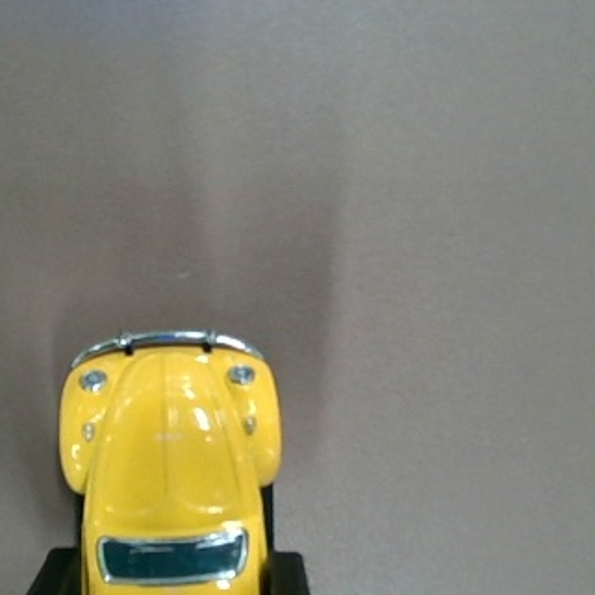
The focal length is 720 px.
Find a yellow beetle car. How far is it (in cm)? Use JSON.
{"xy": [171, 412], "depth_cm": 13.9}
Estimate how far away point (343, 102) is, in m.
0.158
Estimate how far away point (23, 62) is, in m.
0.152
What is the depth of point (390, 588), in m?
0.177
